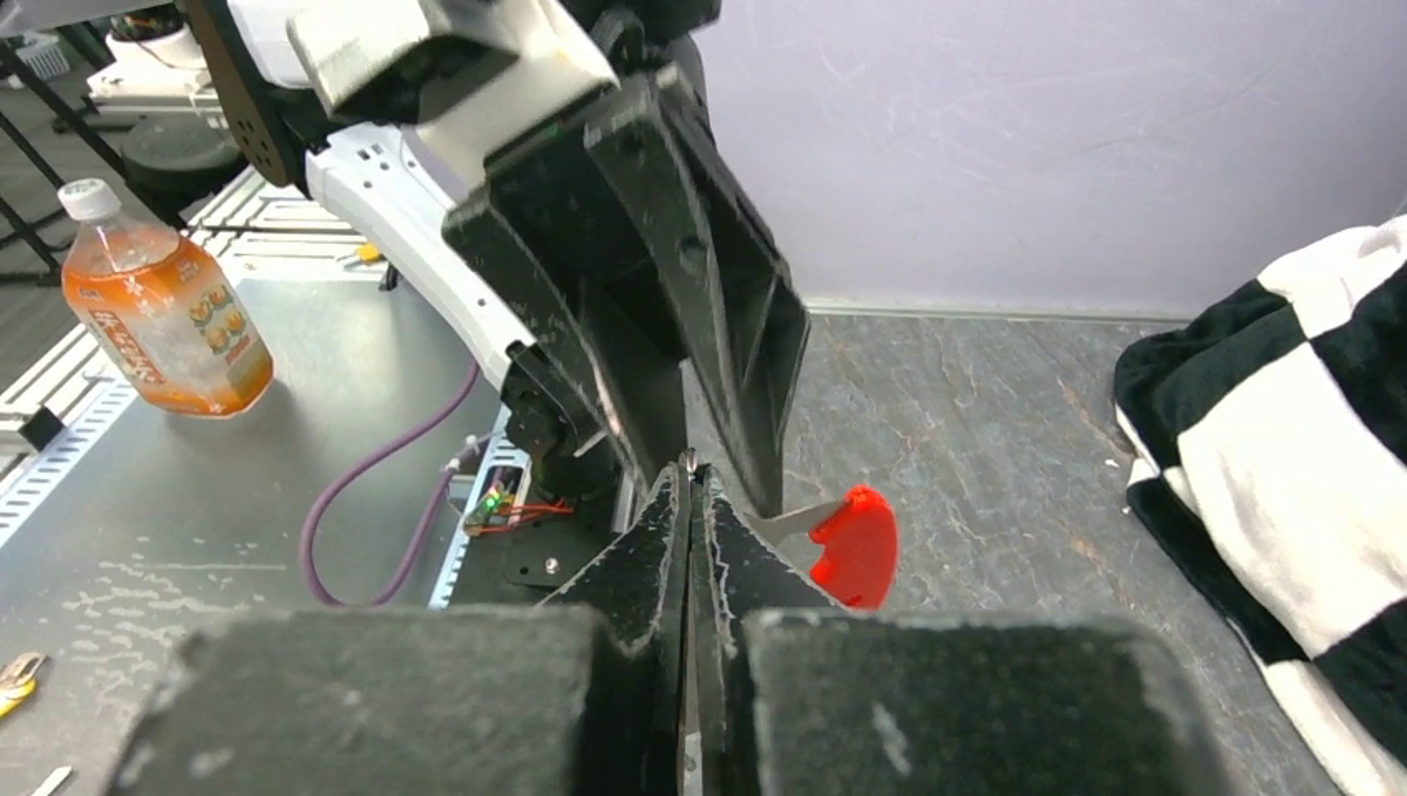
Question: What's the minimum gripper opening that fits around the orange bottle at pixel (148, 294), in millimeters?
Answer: 105 millimeters

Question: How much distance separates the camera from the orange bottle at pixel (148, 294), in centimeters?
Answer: 52.1 centimeters

